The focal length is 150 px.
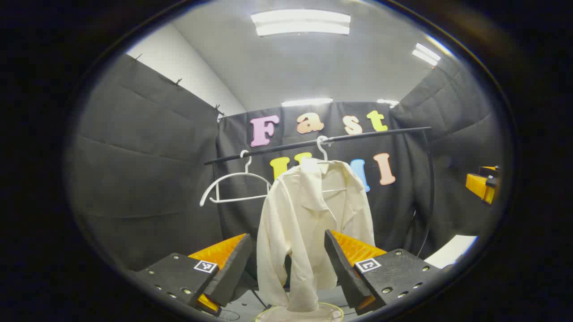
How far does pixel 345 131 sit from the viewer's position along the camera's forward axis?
1173 mm

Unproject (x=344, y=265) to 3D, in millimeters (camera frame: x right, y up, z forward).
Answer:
(41, -84, 71)

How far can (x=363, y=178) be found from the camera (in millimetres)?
1004

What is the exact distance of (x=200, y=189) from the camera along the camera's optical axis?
3.065 ft

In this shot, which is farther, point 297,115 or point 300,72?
point 300,72

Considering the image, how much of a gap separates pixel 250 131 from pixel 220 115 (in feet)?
1.944

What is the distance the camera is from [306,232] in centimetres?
36.8

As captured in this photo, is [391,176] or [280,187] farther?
[391,176]

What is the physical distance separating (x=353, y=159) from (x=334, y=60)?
6.168 feet

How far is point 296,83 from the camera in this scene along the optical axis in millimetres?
2301

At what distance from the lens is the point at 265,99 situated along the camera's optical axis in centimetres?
281.4

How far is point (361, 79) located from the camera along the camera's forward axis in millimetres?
1840

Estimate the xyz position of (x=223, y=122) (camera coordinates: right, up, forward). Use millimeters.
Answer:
(-685, 494, 1397)

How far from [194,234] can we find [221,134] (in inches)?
42.16

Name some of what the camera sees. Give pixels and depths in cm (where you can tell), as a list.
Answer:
- cream shirt (309, 214): 38.0 cm
- white hanger (326, 156)

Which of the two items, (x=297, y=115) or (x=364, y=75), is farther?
(x=364, y=75)

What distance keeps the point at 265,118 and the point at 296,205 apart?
1.163 m

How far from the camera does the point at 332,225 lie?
0.364 m
